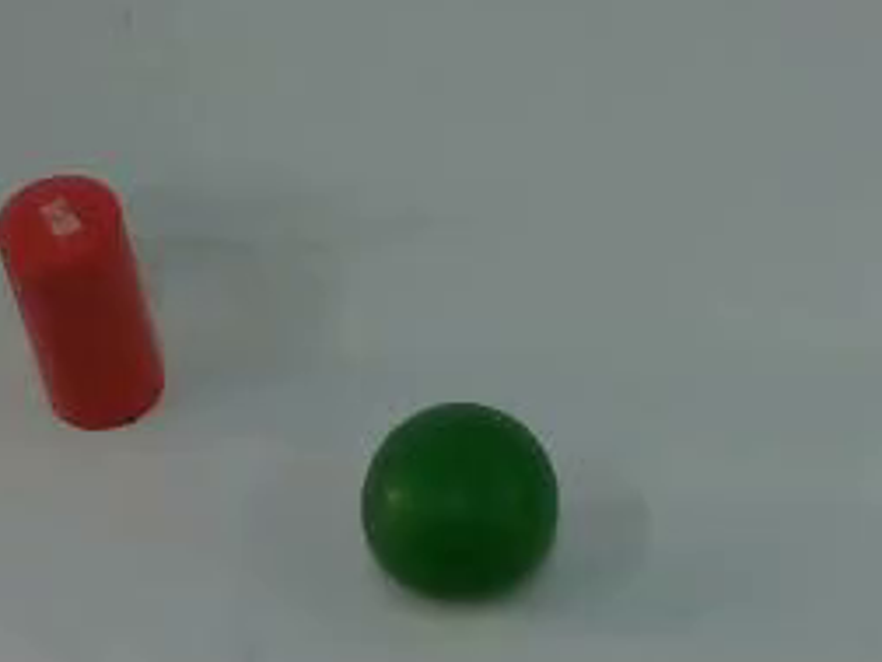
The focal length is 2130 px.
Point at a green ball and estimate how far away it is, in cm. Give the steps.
Position in the image: (456, 499)
Edges: (362, 502), (558, 502)
Size in pixels = 558 - 362 = 196 px
True size ≈ 4.2 cm
Distance from the camera = focal length × true size / size in pixels = 2130 × 4.2 / 196 = 45.6 cm
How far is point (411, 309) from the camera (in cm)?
53.4
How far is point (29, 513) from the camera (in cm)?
49.9
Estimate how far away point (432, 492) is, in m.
0.453
